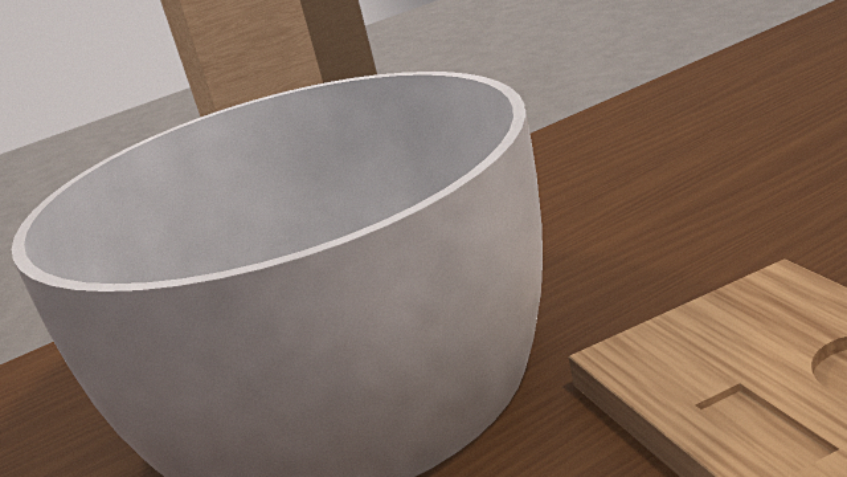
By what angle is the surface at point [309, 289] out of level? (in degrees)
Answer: 90°.
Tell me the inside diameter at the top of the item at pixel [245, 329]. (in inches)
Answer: 8.0 inches.
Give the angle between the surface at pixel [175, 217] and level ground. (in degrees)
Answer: 86°.
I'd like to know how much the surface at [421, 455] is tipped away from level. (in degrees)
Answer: 68°.
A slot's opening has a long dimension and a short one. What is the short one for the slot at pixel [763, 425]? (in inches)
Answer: 0.8 inches.
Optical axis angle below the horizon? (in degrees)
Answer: 24°.
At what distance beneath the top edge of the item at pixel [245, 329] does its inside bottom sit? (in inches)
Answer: 4.2 inches.
